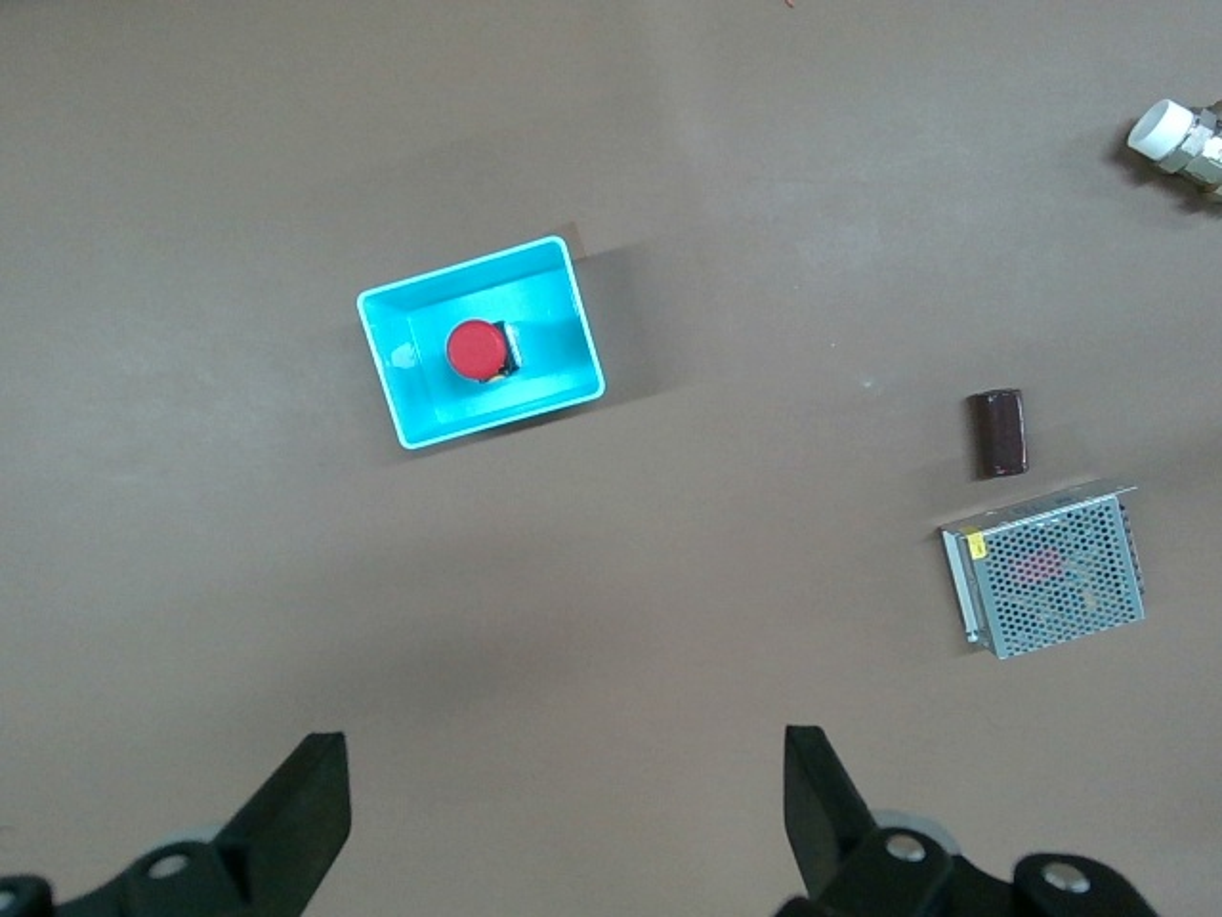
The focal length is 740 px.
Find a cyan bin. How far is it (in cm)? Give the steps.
Pixel: (382, 373)
Opposite edges: (379, 375), (586, 314)
Span in the image = √((586 - 379)² + (375 - 314)²) = 216 px
Actual span ≈ 15.6 cm
Depth = focal length · actual span / span in the image = 740 · 15.6 / 216 = 53.4 cm
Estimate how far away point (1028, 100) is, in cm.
52.1
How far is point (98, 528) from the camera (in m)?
0.588
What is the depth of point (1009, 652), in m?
0.538
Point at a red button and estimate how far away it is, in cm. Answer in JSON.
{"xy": [476, 350], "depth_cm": 47.8}
